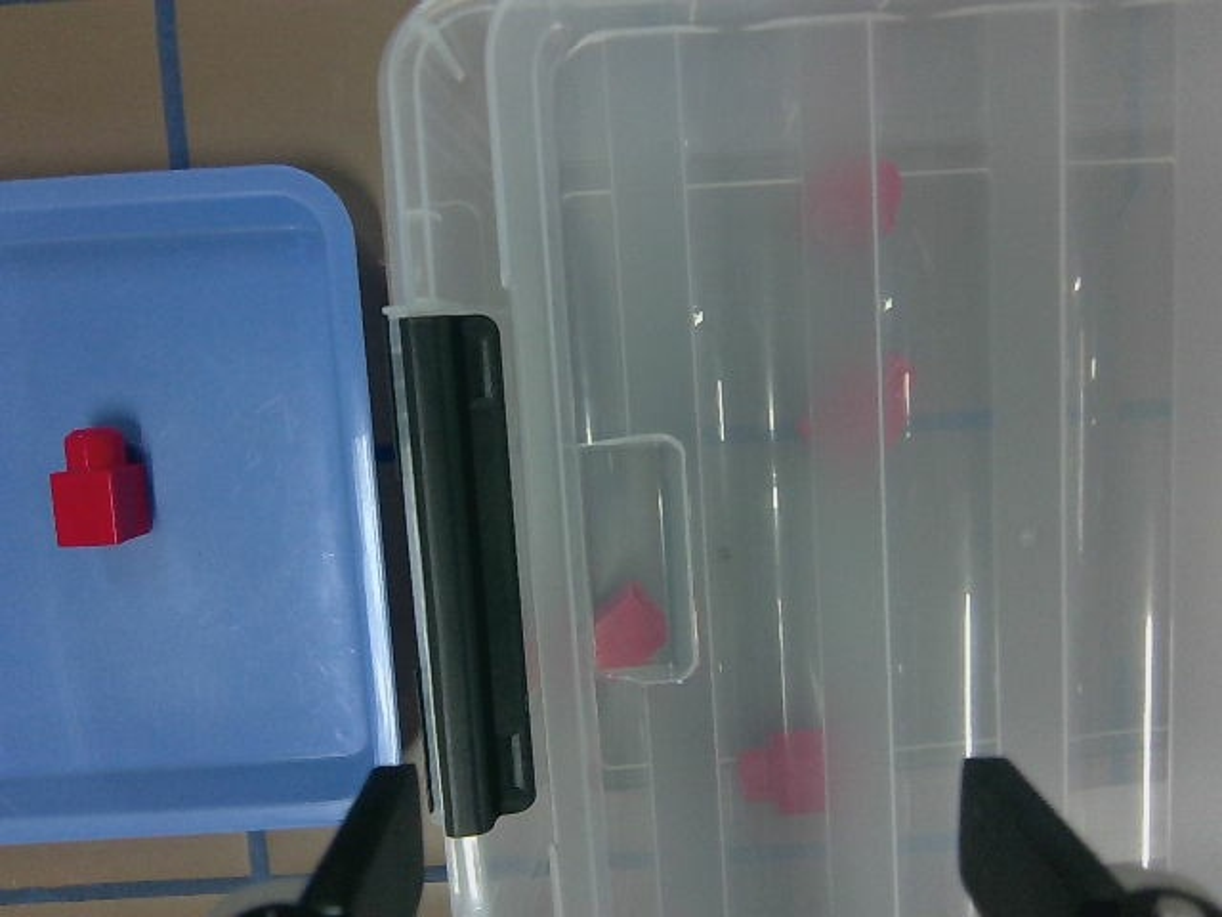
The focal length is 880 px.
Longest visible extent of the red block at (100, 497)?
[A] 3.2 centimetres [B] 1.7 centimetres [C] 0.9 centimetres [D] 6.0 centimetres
D
